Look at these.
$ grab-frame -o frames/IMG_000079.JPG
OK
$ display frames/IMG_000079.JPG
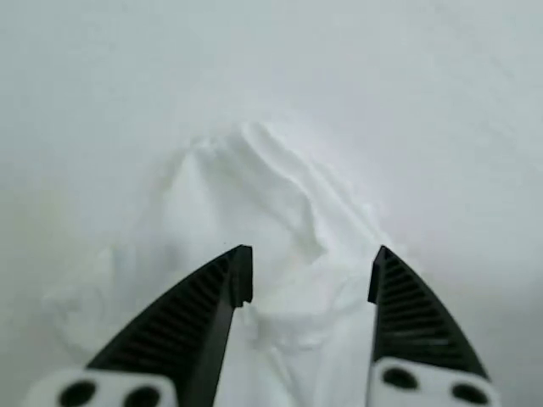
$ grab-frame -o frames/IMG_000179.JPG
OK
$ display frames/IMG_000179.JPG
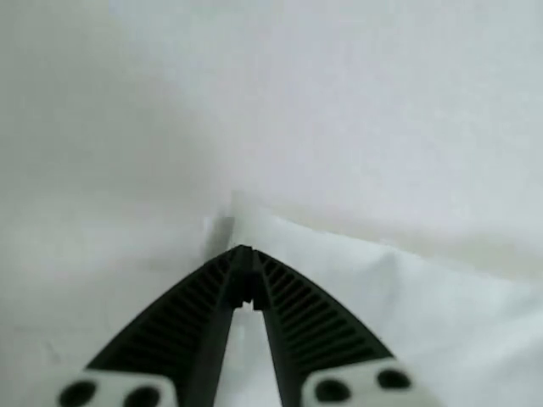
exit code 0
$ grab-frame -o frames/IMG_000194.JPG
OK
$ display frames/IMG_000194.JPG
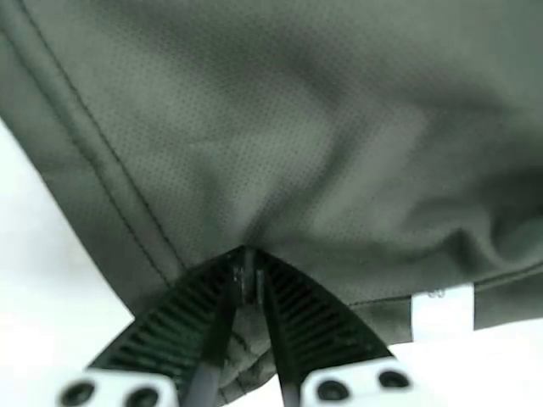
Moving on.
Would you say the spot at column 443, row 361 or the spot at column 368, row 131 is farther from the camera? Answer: spot at column 443, row 361
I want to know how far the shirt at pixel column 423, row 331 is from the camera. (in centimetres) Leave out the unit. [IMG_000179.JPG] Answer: 18.2
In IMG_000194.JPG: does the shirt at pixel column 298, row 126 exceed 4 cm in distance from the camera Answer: yes
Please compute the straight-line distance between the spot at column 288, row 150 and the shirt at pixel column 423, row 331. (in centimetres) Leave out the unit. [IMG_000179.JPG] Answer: 10.8
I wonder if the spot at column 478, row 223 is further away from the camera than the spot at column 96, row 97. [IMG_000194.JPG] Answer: yes
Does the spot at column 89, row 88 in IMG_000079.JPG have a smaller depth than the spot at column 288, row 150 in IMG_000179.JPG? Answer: no
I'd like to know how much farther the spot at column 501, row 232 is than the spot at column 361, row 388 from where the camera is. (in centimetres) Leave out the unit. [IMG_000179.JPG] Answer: 10.0
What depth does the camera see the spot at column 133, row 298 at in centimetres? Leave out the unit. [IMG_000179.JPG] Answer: 16.6
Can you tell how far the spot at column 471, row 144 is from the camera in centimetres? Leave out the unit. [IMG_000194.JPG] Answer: 11.7
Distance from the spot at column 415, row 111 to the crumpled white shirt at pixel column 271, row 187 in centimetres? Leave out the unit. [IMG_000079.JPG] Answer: 8.4
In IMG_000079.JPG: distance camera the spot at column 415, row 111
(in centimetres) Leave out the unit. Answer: 19.8
